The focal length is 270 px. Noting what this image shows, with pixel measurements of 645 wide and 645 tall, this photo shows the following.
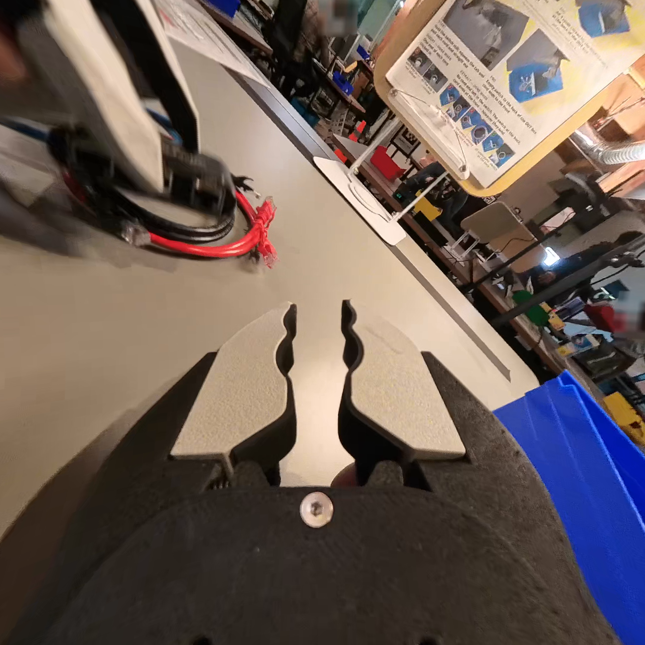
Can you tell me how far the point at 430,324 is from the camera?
1.382 ft

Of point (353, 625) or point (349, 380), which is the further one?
point (349, 380)

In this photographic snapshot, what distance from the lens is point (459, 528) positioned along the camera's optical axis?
47 mm

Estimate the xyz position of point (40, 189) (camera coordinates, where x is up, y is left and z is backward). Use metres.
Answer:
(0.078, 0.166, -0.160)

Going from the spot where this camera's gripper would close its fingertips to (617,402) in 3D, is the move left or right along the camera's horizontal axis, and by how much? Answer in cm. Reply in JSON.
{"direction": "right", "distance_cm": 200.8}

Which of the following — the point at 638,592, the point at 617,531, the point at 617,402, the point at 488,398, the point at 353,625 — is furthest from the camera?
the point at 617,402

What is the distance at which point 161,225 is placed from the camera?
7.11 inches

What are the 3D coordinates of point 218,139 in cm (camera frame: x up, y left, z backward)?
(22.2, 12.7, -32.9)

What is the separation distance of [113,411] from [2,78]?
0.127 metres

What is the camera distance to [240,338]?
0.101 metres

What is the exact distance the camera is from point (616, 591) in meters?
0.155

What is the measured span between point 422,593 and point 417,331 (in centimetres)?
35.6

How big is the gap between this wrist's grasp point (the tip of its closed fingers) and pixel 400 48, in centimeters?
61.8

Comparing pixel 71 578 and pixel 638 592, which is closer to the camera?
pixel 71 578

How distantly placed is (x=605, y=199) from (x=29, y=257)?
1.877 m

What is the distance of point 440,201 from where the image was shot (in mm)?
2129

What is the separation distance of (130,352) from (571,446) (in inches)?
13.73

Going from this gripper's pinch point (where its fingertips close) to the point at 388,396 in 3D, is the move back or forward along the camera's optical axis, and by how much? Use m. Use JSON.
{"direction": "back", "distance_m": 0.067}

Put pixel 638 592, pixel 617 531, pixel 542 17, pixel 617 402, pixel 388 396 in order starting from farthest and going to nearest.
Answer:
pixel 617 402, pixel 542 17, pixel 617 531, pixel 638 592, pixel 388 396

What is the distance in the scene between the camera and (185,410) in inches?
2.89

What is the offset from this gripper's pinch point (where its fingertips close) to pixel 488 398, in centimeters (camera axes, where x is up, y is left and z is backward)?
(-12.1, -24.5, -25.3)

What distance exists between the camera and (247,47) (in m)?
2.216

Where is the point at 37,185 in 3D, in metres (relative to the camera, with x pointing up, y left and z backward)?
(0.081, 0.168, -0.160)

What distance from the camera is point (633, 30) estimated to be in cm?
41.6

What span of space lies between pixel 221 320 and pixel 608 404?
8.907ft

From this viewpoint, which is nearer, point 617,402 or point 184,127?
point 184,127

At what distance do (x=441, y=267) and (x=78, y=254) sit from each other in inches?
72.11
